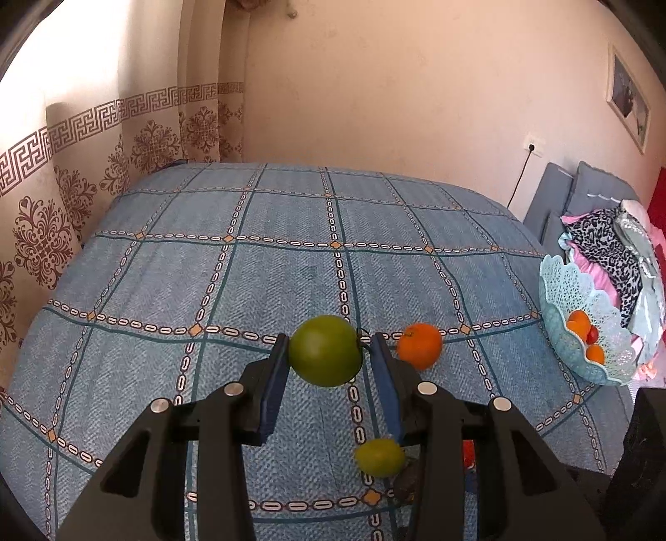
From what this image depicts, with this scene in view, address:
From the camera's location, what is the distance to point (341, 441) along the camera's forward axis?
0.15 meters

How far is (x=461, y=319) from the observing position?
9.55 inches

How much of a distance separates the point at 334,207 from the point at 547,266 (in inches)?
12.74

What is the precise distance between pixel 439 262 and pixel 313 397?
0.755 feet

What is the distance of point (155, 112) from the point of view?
0.38 meters

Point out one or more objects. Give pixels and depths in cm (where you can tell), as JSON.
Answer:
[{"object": "blue checked cloth", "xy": [250, 270], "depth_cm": 24.9}, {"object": "pale blue lace basket", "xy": [583, 291]}, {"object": "small green fruit", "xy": [380, 456], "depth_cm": 12.3}, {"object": "patterned curtain", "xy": [63, 187]}, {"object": "large green fruit", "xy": [325, 350], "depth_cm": 10.5}, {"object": "orange", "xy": [419, 346], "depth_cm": 17.9}]

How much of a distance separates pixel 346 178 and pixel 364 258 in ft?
0.82

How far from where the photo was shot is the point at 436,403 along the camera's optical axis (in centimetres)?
6.8

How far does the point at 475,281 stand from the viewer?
0.942 ft

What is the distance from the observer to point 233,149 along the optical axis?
3.191ft

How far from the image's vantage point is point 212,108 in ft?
1.87

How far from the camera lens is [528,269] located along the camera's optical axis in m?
0.32

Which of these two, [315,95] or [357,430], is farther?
[315,95]

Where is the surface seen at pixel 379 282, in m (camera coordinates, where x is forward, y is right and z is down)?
(0.267, 0.052, 0.008)

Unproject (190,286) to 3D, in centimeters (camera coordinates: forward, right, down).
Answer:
(22.0, -13.4, 1.1)

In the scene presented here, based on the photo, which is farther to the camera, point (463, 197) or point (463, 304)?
point (463, 197)

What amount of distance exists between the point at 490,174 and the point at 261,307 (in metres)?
1.43

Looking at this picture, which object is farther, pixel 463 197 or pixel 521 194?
pixel 521 194
